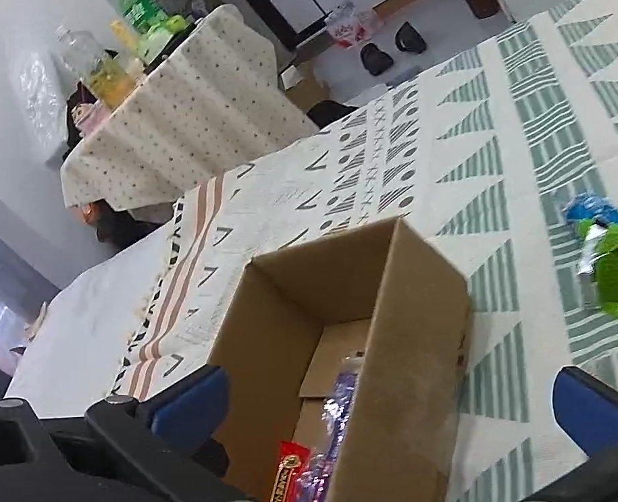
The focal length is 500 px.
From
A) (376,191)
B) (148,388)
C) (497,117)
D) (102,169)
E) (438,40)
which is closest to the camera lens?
(497,117)

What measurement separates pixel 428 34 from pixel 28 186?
5.921 ft

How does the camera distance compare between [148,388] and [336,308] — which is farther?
[148,388]

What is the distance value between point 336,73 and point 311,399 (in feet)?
7.81

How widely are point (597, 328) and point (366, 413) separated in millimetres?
157

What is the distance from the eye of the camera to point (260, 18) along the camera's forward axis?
11.124 ft

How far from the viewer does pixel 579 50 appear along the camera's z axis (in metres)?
0.47

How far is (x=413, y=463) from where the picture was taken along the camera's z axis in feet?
0.82

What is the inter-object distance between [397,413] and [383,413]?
11 mm

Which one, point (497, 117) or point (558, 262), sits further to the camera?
point (497, 117)

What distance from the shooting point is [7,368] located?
2514 millimetres

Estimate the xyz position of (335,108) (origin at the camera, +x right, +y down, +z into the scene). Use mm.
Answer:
(90, -533, 1833)

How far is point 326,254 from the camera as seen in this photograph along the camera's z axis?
1.179 ft

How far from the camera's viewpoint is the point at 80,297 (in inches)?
47.34

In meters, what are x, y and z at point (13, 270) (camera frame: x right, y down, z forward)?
(-1.422, 0.093, 2.109)

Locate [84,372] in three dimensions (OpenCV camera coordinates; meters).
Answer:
(-0.427, 0.223, 0.860)

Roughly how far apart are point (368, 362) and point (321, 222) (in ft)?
1.30

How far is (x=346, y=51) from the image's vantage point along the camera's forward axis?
266.5 centimetres

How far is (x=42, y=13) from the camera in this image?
169.6 cm

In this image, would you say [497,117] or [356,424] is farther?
[497,117]

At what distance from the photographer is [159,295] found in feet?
2.73

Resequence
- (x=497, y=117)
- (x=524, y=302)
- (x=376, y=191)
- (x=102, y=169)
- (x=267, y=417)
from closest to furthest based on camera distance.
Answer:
(x=524, y=302)
(x=267, y=417)
(x=497, y=117)
(x=376, y=191)
(x=102, y=169)

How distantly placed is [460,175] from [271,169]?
413 millimetres
